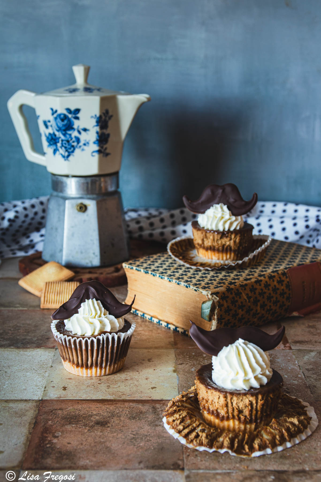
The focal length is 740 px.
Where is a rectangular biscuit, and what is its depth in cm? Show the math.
Location: (45, 277)
Endpoints: (20, 286), (69, 269)
Size in the image = √((69 − 20)² + (286 − 269)²) = 52 px
True size ≈ 5.2 cm
Distance from the camera = focal length × true size ÷ size in the image = 740 × 5.2 ÷ 52 = 74.0 cm
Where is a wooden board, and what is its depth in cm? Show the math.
Location: (98, 272)
Endpoints: (21, 272), (166, 248)
Size in the image = √((166 − 21)² + (272 − 248)²) = 147 px
True size ≈ 15.5 cm
Distance from the camera = focal length × true size ÷ size in the image = 740 × 15.5 ÷ 147 = 78.0 cm
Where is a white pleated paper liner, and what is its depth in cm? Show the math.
Location: (198, 262)
Endpoints: (169, 253), (264, 253)
Size in the image = 264 − 169 = 95 px
True size ≈ 9.1 cm
Distance from the camera = focal length × true size ÷ size in the image = 740 × 9.1 ÷ 95 = 70.9 cm
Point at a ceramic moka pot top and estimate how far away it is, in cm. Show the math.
Location: (77, 126)
Endpoints: (15, 127), (130, 124)
Size in the image = √((130 − 15)² + (127 − 124)²) = 115 px
True size ≈ 11.9 cm
Distance from the camera = focal length × true size ÷ size in the image = 740 × 11.9 ÷ 115 = 76.6 cm
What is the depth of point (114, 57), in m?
0.90
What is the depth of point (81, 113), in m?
0.75
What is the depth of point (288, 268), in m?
0.68
